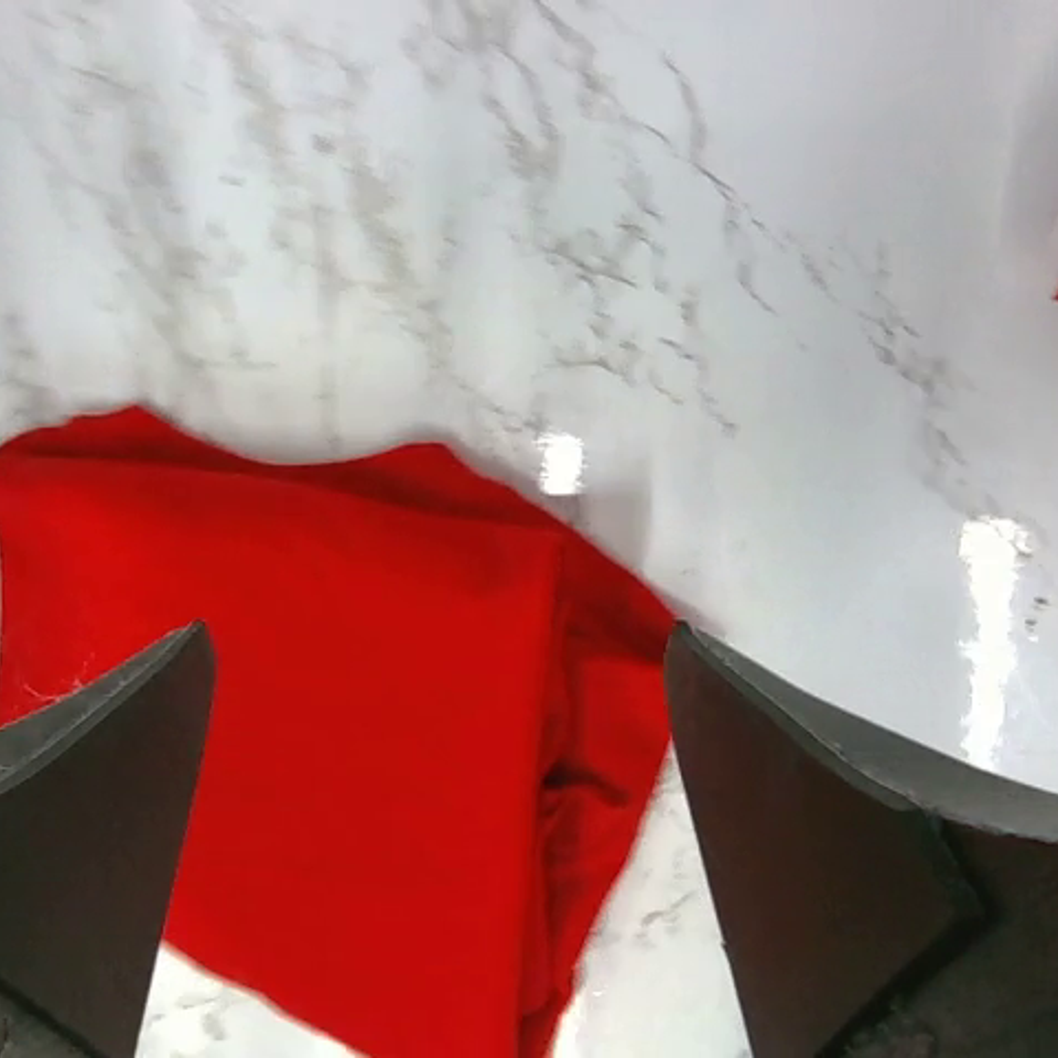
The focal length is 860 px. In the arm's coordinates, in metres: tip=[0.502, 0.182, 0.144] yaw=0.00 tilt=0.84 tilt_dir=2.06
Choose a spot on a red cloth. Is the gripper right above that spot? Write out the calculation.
Red cloth: at (439, 717)
Spot straight below the gripper: (624, 547)
Offset right in the picture ≈ -0.052 m
Offset up in the picture ≈ -0.055 m
Picture right, in the arm's axes = (cos(yaw), sin(yaw)) = (cos(0.00), sin(0.00)) = (1.000, 0.000)
Picture up, in the arm's axes = (-sin(yaw), cos(yaw)) = (0.000, 1.000)
Move = offset right × picture right + offset up × picture up = -0.052 × (1.000, 0.000) + (-0.055) × (0.000, 1.000) = (-0.052, -0.055) m
Target = tip + move = (0.502, 0.182) + (-0.052, -0.055) = (0.450, 0.127) m
Length of the move = √((-0.052)² + (-0.055)²) = 0.076 m
Lined up (within 0.02 m)? 0.076 ≥ 0.02, so no
